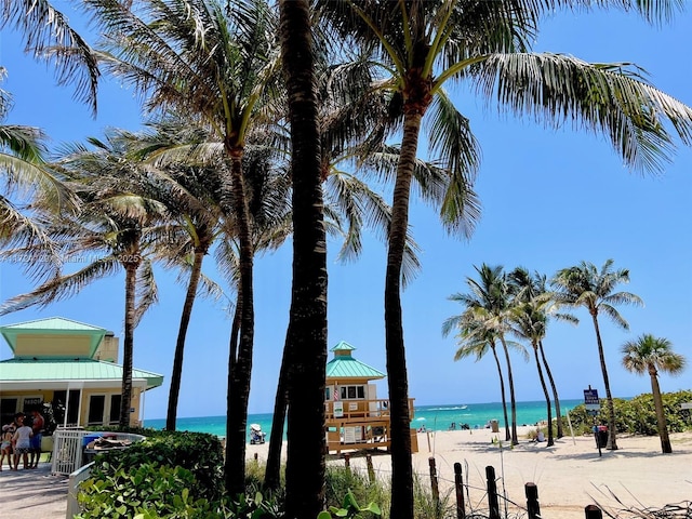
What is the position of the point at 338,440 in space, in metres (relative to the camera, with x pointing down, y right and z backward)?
(7.83, -0.30, -22.06)

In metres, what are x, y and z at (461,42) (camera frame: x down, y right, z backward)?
(-3.54, 1.88, -8.33)

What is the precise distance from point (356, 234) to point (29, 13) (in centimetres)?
995

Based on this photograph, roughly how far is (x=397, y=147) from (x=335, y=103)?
460 centimetres

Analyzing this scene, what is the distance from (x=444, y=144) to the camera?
33.2ft

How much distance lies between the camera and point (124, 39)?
9.55m

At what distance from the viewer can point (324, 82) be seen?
28.4 ft

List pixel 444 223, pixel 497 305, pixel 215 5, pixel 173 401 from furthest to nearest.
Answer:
pixel 497 305 → pixel 173 401 → pixel 444 223 → pixel 215 5

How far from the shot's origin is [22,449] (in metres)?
15.7

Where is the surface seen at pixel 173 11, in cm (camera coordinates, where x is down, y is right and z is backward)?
(-436, -303, -897)

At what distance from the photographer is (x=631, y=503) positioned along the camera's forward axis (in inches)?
455

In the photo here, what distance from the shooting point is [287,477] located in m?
3.78

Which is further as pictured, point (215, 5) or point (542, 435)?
point (542, 435)

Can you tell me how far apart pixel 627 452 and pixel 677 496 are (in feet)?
46.9

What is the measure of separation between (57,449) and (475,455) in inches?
787

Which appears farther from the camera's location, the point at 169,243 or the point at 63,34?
the point at 169,243

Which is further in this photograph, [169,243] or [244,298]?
[169,243]

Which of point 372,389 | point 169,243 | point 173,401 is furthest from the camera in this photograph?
point 372,389

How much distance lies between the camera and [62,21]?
28.3ft

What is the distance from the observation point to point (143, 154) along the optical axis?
42.2 ft

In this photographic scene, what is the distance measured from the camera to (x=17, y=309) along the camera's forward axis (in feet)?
70.2

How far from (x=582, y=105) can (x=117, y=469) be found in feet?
24.7

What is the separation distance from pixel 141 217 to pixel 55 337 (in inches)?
487
